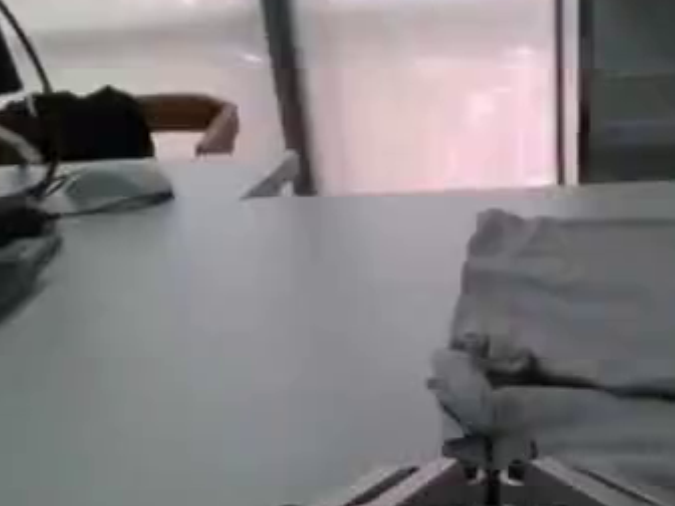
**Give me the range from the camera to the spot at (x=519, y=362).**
29.7 cm.

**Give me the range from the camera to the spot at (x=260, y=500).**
25.5 cm.

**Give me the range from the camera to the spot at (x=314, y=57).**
174.9 cm.

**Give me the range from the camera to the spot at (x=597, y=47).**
132.2 cm.

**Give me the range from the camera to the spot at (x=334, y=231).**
53.3 cm.

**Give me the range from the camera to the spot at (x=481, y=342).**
31.3 cm.

